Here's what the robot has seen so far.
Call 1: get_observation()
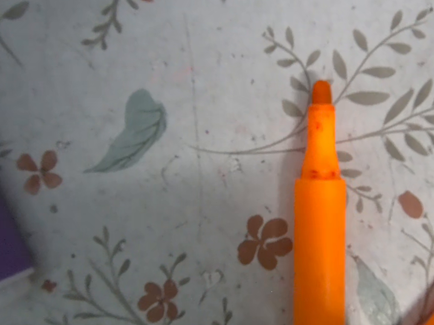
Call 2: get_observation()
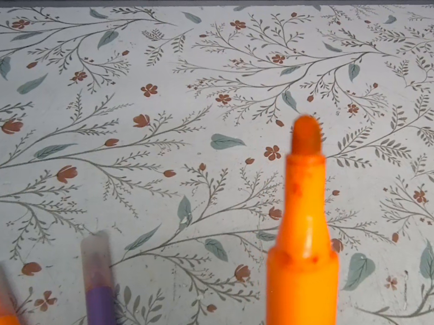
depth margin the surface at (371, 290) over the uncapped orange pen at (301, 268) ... 15.4 cm.
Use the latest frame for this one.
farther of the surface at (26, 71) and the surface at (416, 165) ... The surface at (26, 71).
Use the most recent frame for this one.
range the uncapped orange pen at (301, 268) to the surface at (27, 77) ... 37.8 cm.
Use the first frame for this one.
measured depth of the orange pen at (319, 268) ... 8.0 cm.
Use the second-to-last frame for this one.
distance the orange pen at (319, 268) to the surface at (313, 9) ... 7.2 cm.
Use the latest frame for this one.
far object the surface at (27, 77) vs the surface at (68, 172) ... The surface at (27, 77).
